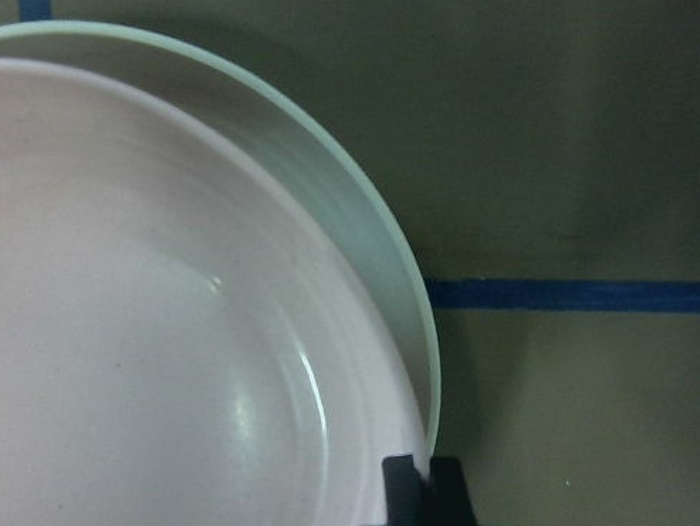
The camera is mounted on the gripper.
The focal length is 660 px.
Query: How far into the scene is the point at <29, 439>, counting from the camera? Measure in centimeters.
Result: Around 22 cm
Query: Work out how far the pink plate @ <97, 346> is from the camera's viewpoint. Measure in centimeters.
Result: Around 21 cm
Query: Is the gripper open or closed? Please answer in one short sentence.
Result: The gripper is nearly closed, with only a narrow gap between its fingers.
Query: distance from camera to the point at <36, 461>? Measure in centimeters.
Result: Around 22 cm
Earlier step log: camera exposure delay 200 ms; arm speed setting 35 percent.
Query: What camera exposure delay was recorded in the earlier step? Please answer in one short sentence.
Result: The recorded camera exposure delay was 200 ms.
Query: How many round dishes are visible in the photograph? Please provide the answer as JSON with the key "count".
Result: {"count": 2}
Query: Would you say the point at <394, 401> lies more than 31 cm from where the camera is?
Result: Nope
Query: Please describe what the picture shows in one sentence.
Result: The picture shows a pale pink round dish resting over a pale green one on a dark, drab surface marked with blue lines, with the dark gripper fingers at the bottom edge.
